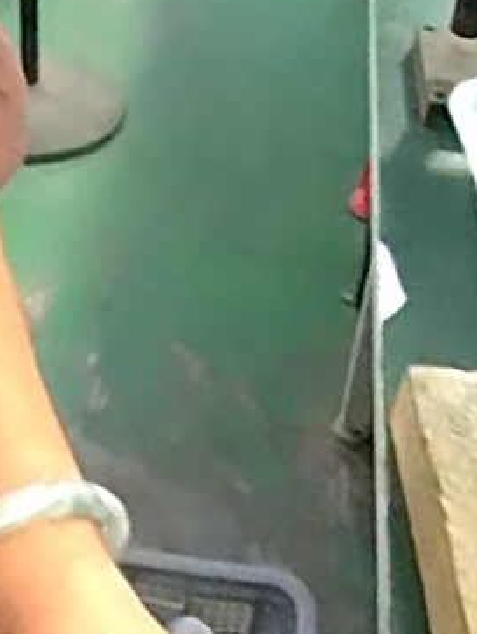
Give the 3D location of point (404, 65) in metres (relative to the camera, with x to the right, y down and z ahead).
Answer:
(0.136, -0.205, 0.844)

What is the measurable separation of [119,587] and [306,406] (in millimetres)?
1333

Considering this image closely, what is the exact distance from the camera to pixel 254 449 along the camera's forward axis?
1.640m

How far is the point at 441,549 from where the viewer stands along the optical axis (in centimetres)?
50.0

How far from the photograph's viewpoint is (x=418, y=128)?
2.677 feet

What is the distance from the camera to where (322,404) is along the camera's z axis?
1.602 meters

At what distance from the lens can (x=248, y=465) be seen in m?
1.631

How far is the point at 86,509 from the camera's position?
303 millimetres

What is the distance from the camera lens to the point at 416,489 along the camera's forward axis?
53.3cm

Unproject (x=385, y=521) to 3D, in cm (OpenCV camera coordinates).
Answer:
(7.5, 10.2, 56.3)

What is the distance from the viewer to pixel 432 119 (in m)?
0.814

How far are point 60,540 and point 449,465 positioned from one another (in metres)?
0.273

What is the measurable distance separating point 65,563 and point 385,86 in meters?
0.639

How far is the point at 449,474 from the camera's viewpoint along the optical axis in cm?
52.0

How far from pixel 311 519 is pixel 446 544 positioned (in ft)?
3.412

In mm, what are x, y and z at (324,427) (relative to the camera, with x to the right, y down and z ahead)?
(124, 155, 1576)
